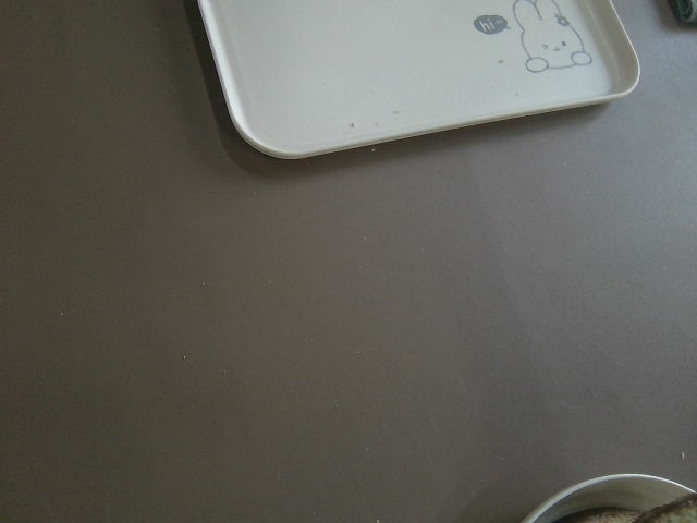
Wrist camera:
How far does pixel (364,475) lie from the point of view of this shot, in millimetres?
268
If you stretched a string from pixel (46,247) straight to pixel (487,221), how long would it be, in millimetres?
255
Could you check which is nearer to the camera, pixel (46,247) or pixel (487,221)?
pixel (46,247)
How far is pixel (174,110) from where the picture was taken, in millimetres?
298
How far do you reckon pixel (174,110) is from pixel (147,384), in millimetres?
157
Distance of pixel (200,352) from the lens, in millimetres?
266
